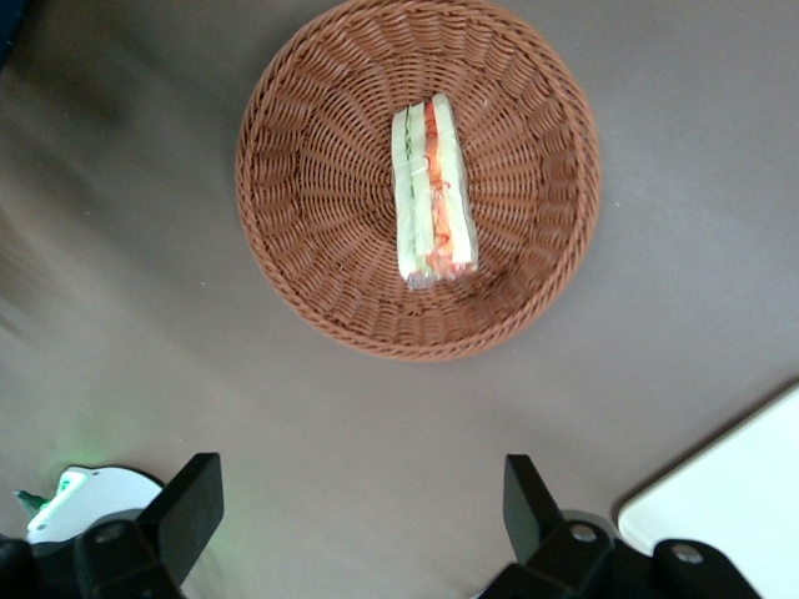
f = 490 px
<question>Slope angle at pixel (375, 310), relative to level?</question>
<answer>59 deg</answer>
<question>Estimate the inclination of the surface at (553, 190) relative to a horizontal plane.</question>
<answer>64 deg</answer>
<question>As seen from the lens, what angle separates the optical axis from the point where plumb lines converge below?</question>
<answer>22 deg</answer>
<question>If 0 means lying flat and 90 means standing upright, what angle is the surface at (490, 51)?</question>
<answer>59 deg</answer>
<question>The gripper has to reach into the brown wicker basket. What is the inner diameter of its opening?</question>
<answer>10.7 inches</answer>
